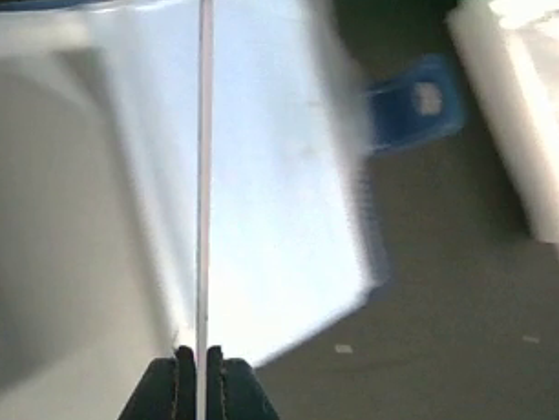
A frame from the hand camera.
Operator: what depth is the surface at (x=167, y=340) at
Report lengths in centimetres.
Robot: Looks like 17.7 centimetres.
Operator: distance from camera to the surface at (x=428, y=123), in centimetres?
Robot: It's about 20.6 centimetres away.
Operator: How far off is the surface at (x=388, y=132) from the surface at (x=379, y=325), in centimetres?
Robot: Somewhere around 6.1 centimetres.
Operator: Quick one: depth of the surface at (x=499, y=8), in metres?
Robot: Looks like 0.230 metres.
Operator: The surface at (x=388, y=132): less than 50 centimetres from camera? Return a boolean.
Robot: true
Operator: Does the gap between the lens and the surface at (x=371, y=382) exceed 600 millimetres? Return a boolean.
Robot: false
